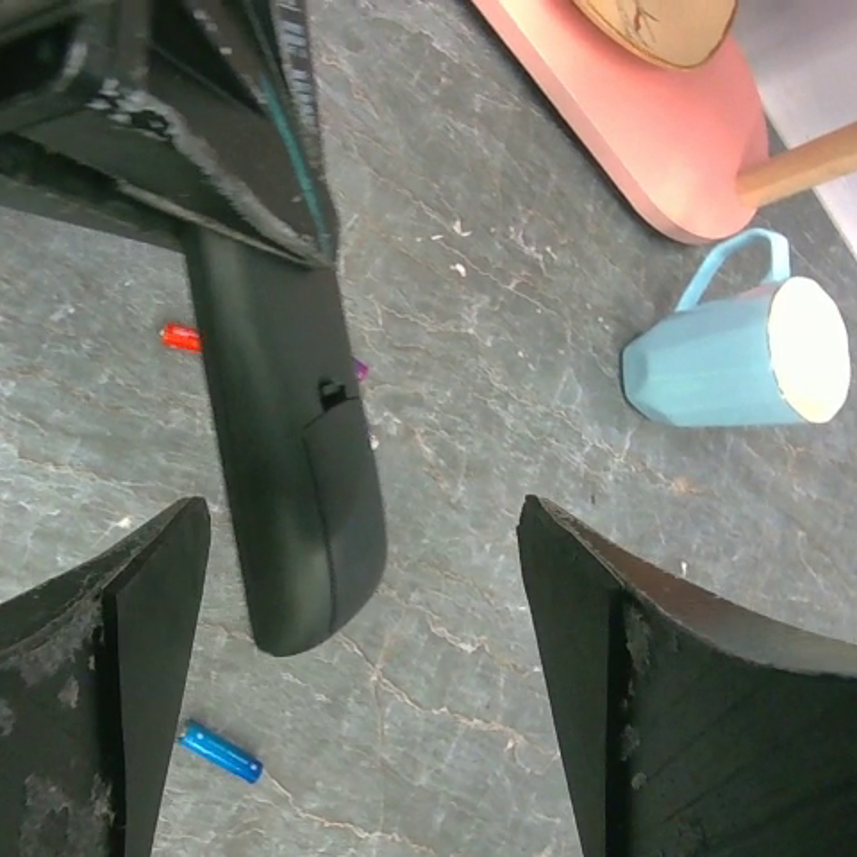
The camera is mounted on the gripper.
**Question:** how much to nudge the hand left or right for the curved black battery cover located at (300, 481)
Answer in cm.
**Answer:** 1.3 left

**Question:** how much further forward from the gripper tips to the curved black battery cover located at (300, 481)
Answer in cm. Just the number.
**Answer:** 1.0

